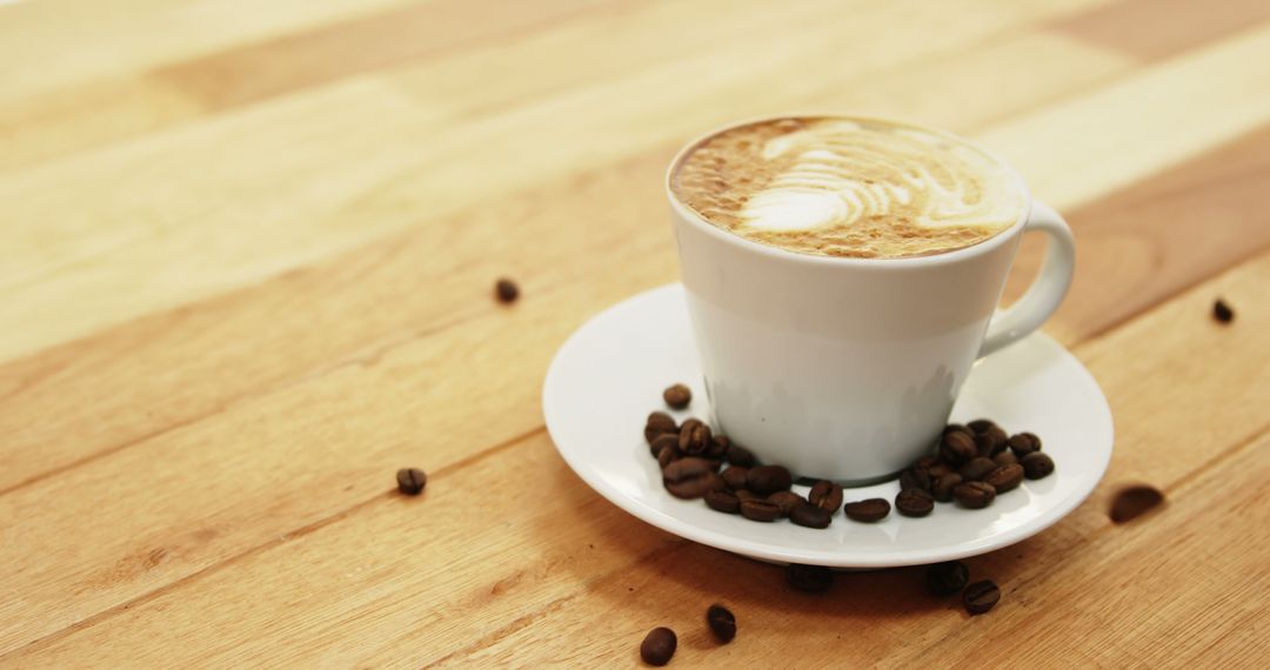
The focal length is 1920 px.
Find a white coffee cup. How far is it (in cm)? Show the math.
Location: (850, 340)
Opposite edges: (701, 360), (1060, 302)
Apparent size = √((1060 − 701)² + (360 − 302)²) = 364 px
True size ≈ 9.2 cm
Distance = focal length × true size ÷ apparent size = 1920 × 9.2 ÷ 364 = 48.5 cm
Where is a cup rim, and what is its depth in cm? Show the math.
Location: (847, 260)
Opposite edges: (662, 187), (1028, 218)
Apparent size = √((1028 − 662)² + (218 − 187)²) = 367 px
True size ≈ 8.9 cm
Distance = focal length × true size ÷ apparent size = 1920 × 8.9 ÷ 367 = 46.6 cm
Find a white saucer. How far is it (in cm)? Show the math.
Location: (664, 356)
Opposite edges: (542, 410), (1098, 475)
Apparent size = √((1098 − 542)² + (475 − 410)²) = 560 px
True size ≈ 14.9 cm
Distance = focal length × true size ÷ apparent size = 1920 × 14.9 ÷ 560 = 51.1 cm
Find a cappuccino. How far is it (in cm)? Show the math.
Location: (848, 188)
Opposite edges: (670, 175), (1027, 201)
Apparent size = √((1027 − 670)² + (201 − 175)²) = 358 px
True size ≈ 9.2 cm
Distance = focal length × true size ÷ apparent size = 1920 × 9.2 ÷ 358 = 49.3 cm
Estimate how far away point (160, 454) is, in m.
0.536
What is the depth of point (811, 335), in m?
0.475
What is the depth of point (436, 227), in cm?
65.9
